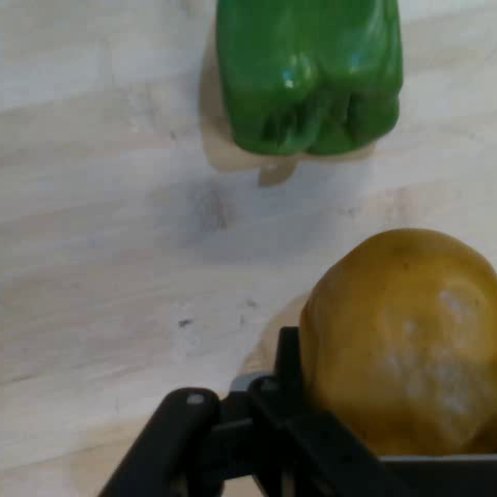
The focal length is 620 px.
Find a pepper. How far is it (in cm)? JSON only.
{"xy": [309, 72], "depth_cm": 21.3}
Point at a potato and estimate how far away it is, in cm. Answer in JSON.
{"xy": [409, 347], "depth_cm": 13.8}
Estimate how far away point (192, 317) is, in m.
0.26
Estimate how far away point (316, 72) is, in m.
0.21
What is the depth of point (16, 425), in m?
0.24
